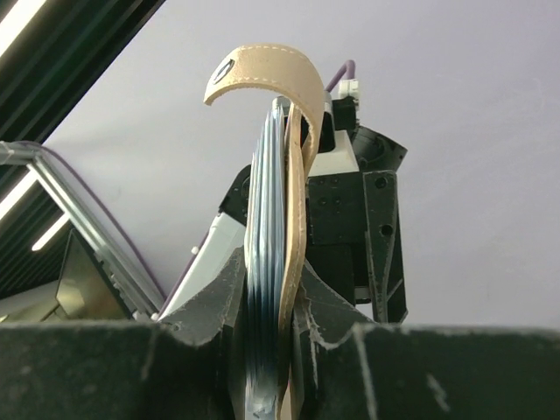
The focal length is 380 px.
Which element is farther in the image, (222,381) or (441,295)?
(441,295)

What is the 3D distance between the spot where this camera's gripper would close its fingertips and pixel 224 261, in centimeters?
22.6

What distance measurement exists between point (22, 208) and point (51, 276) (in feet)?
5.456

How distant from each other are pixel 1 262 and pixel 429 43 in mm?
4221

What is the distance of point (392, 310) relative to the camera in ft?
0.846

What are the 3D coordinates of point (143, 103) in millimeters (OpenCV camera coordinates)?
(-265, -207, 731)

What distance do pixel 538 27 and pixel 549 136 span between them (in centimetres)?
17.2

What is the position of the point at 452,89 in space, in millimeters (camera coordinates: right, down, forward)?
(287, -200, 631)

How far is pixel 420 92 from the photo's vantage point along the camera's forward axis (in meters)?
0.640

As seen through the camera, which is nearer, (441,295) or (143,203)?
(441,295)

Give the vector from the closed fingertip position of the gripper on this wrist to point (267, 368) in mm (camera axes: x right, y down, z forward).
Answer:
(1, 28, -43)

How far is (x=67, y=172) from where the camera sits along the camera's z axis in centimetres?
77.9

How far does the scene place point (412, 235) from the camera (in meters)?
0.667

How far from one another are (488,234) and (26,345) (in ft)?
2.353

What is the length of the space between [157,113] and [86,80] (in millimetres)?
2139

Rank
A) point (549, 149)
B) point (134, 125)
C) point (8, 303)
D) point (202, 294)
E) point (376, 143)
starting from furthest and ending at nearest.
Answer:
1. point (8, 303)
2. point (134, 125)
3. point (549, 149)
4. point (376, 143)
5. point (202, 294)

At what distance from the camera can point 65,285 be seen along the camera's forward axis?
74.4 centimetres

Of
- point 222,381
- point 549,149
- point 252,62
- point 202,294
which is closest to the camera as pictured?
point 222,381

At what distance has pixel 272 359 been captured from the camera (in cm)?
10.6

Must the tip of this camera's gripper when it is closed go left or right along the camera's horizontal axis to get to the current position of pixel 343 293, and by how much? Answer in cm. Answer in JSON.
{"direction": "right", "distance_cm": 4.9}

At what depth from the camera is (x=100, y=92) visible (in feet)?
2.452

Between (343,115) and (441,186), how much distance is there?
0.436 meters

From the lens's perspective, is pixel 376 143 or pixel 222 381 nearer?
pixel 222 381

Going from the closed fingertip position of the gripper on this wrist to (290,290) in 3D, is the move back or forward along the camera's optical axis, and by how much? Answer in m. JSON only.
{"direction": "back", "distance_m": 0.046}

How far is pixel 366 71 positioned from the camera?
65.2cm

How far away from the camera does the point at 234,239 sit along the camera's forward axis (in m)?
0.360

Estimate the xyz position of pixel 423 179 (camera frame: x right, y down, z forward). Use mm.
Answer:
(246, -52, 654)
